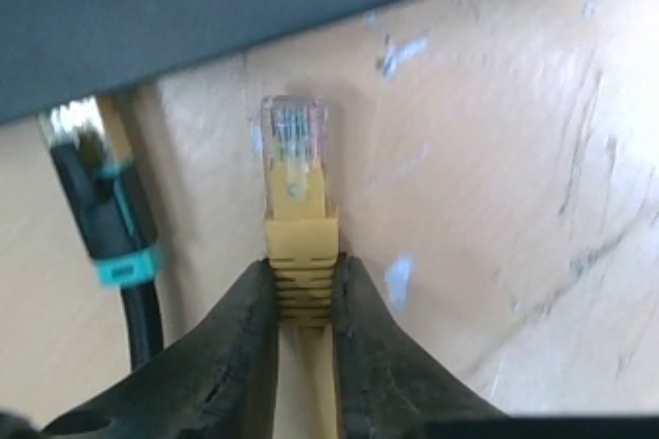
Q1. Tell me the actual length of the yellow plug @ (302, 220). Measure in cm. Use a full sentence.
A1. Measured along its longest side, the yellow plug @ (302, 220) is about 4.3 centimetres.

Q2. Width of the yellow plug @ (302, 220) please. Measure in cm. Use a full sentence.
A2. The estimated width of the yellow plug @ (302, 220) is 1.2 centimetres.

